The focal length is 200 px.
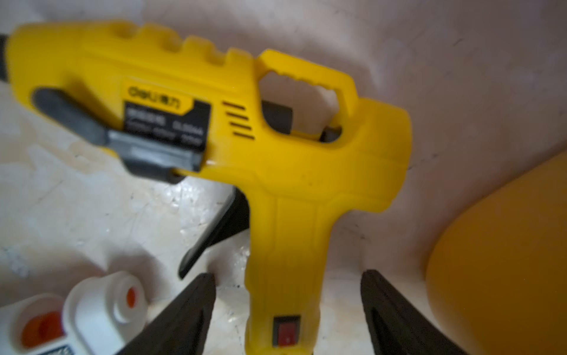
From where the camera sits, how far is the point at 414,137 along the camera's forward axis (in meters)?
0.09

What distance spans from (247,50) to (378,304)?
0.354 ft

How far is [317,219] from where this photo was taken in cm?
6.6

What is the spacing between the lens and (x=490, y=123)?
9.0 centimetres

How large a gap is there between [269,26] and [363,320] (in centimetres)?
14.7

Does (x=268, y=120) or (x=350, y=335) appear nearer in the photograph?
(x=268, y=120)

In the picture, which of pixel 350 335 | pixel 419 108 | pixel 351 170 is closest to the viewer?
pixel 351 170

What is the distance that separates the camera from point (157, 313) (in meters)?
0.11

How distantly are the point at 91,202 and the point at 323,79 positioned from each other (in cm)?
11.0

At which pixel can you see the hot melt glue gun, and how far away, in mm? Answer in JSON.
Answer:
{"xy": [291, 147], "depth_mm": 60}

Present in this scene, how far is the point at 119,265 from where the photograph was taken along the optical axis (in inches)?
3.87

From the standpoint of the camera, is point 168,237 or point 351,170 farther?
point 168,237

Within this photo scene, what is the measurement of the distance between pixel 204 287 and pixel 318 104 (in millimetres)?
88

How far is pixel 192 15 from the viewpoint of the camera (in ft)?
0.24

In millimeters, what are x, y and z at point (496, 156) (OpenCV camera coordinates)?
(100, -8, 93)

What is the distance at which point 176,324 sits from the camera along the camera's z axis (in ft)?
0.21

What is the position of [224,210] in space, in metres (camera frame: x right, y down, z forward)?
(-0.026, 0.015, 0.087)

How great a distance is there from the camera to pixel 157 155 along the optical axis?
5.6 cm
